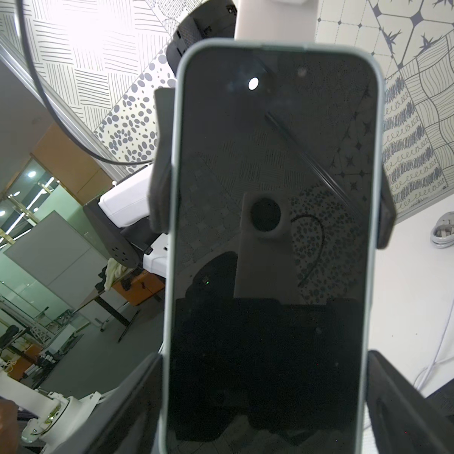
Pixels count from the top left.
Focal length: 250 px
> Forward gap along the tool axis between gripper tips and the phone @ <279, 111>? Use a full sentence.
Projected onto the approach axis, the distance from the fingertips to the phone @ <279, 111> comes to 2.8 centimetres.
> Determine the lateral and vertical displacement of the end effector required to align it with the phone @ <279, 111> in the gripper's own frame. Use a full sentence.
To center the phone @ <279, 111> on the tool axis, the gripper moves 0.5 centimetres right and 8.1 centimetres up.
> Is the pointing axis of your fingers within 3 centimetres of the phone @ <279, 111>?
No
